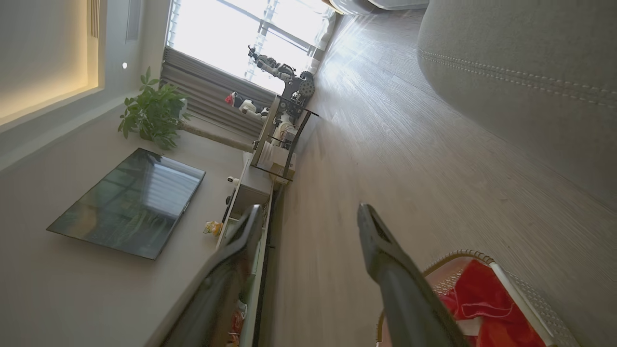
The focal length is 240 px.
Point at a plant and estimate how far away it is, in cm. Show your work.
Position in the image: (152, 113)
Edge pixels: (126, 98), (180, 119)
Size in pixels = √((180 - 126)² + (119 - 98)²) = 58 px
Physical size ≈ 71.8 cm
Depth = focal length · physical size / size in pixels = 240 · 71.8 / 58 = 297.1 cm
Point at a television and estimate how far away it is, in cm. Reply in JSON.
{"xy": [128, 202], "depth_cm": 210.5}
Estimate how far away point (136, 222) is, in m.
1.982
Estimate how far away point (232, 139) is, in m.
3.032
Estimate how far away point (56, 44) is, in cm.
233.0
